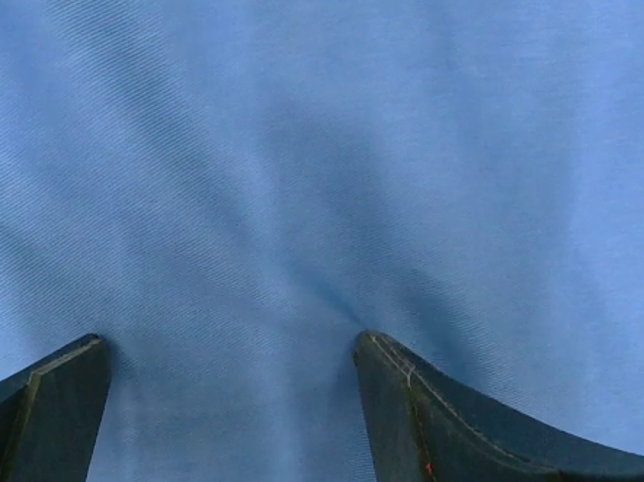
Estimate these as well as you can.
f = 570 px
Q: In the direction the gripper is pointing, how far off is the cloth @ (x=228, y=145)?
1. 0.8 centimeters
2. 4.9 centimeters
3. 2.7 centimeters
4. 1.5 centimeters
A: 3
